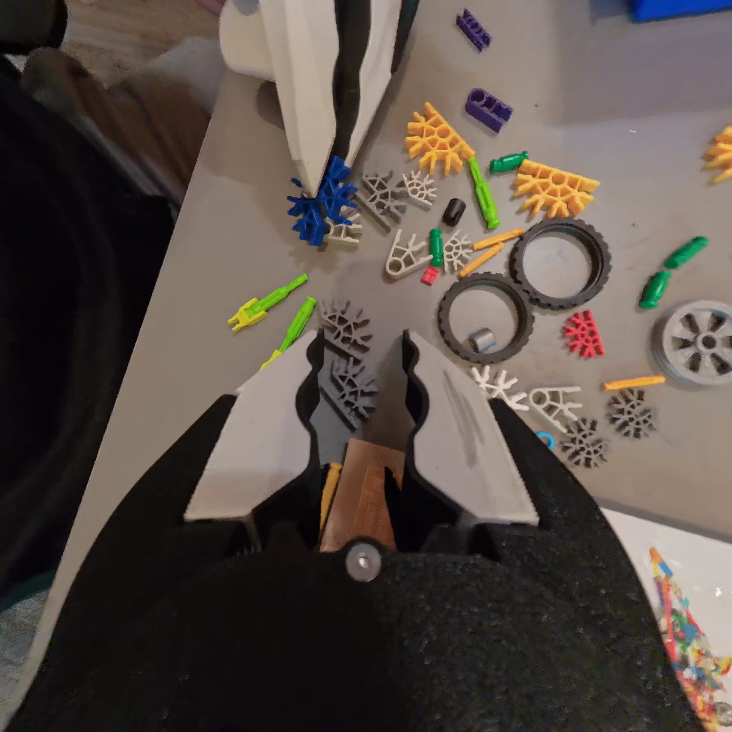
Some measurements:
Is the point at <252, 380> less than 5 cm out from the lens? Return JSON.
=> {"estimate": false}
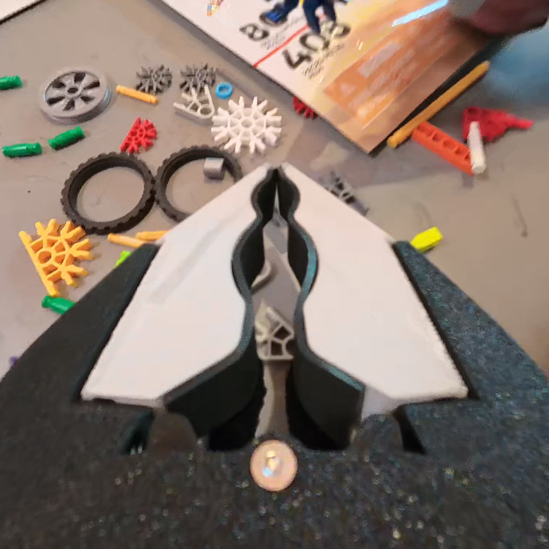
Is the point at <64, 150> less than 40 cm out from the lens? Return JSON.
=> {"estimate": true}
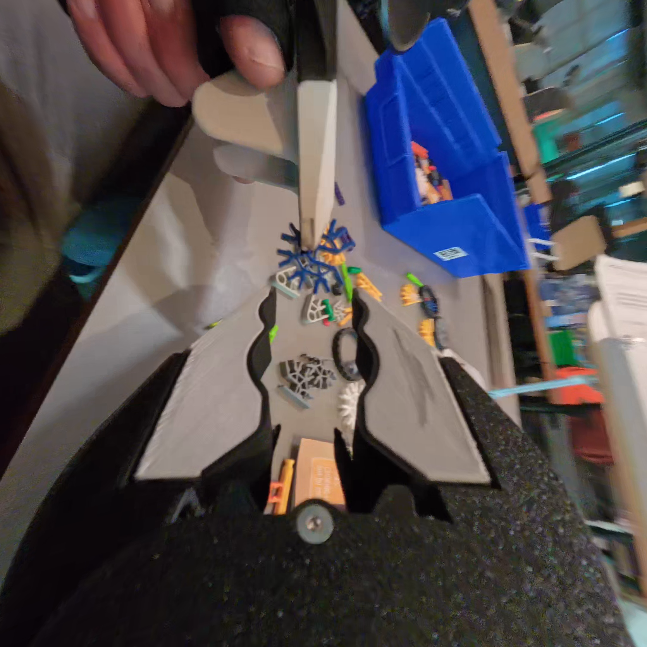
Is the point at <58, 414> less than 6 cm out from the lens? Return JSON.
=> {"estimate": false}
